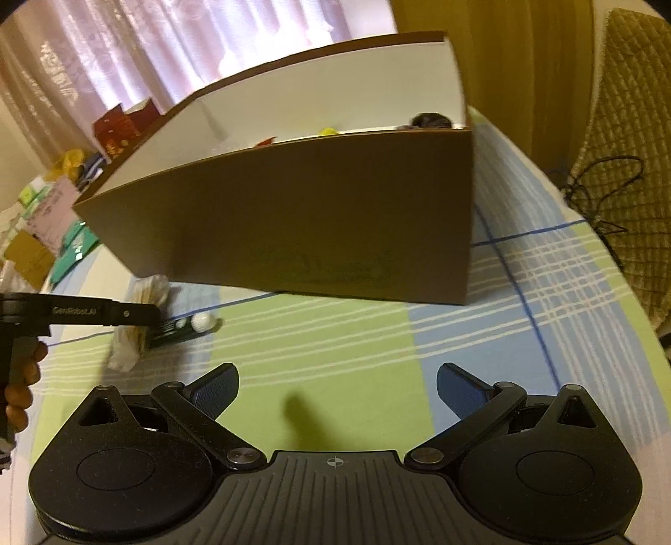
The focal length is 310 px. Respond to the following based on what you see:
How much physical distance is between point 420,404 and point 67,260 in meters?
0.576

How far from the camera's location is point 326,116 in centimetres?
34.4

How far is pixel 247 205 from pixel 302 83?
0.249m

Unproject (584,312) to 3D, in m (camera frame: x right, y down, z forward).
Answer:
(0.158, 0.014, 0.152)

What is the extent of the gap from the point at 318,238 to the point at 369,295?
57 millimetres

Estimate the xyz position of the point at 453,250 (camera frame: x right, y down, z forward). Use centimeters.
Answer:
(5.8, -1.9, 14.6)

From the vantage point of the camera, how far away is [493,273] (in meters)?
0.191

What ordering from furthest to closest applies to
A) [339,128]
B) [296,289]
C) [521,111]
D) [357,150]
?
[521,111] → [339,128] → [296,289] → [357,150]

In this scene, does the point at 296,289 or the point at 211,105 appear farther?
the point at 211,105

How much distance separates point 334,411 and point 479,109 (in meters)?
0.661

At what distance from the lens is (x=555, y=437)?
2.11 inches

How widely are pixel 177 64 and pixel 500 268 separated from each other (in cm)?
149.8

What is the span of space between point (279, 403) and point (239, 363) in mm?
46

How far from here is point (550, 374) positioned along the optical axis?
14.1cm

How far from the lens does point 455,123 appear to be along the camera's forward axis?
30.0 centimetres

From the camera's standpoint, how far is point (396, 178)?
0.120 meters

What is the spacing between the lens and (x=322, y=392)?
0.179 meters

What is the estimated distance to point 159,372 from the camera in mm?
222

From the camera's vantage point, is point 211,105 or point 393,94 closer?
point 393,94

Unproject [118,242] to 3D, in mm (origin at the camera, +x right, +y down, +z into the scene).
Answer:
(-207, -45, 245)

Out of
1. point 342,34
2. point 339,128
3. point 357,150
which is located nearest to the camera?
point 357,150

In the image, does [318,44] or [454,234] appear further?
[318,44]

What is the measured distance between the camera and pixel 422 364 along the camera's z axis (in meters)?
0.171
